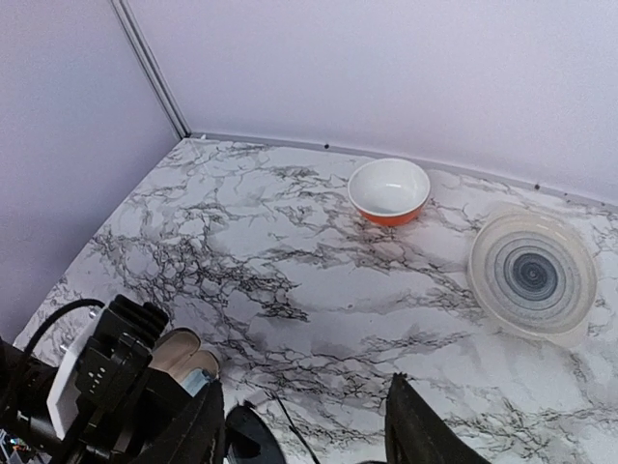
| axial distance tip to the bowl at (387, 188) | 40.8cm. |
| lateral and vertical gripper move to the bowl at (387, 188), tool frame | 13.3cm right / 7.3cm down. |
